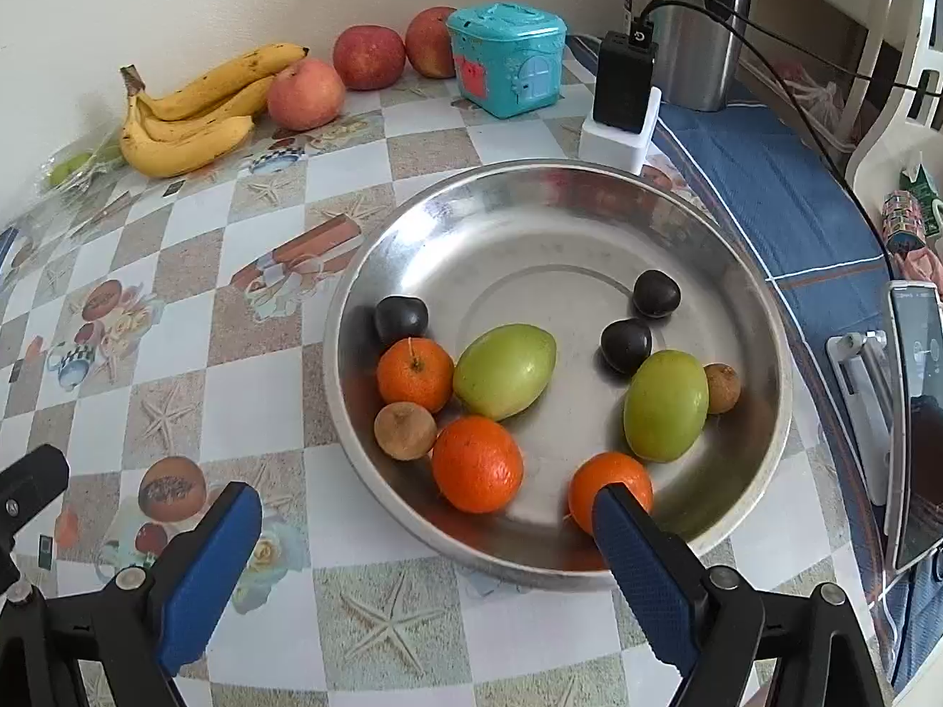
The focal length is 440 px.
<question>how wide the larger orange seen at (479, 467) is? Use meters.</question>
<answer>~0.036 m</answer>
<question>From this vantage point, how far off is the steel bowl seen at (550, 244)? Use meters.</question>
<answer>~0.251 m</answer>
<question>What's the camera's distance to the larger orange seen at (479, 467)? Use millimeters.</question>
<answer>~164 mm</answer>
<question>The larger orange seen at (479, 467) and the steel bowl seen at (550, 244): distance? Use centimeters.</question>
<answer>~15.3 cm</answer>
